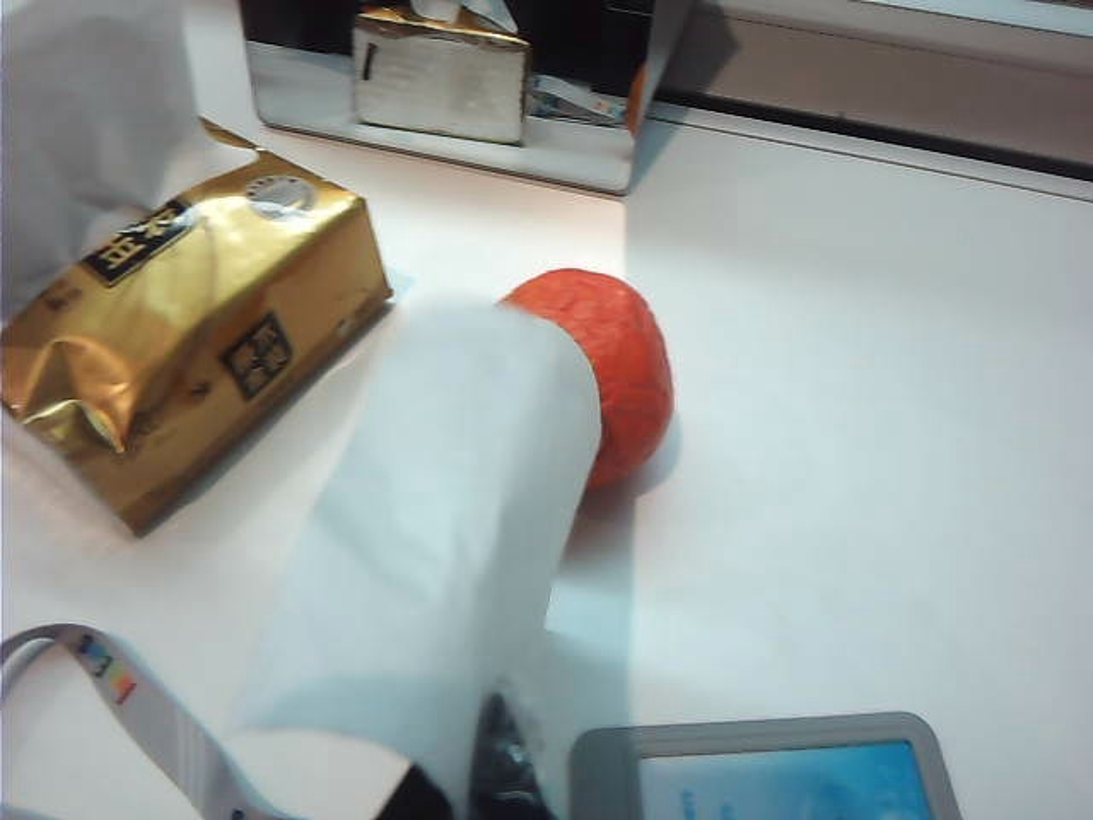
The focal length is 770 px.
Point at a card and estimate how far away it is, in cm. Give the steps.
Location: (769, 778)
Edges: (569, 766), (945, 766)
Apparent size = 945 - 569 = 376 px
True size ≈ 10.9 cm
Depth = focal length · true size / apparent size = 770 · 10.9 / 376 = 22.3 cm
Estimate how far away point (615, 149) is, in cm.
36.7
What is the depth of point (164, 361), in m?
0.245
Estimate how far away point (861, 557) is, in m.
0.268
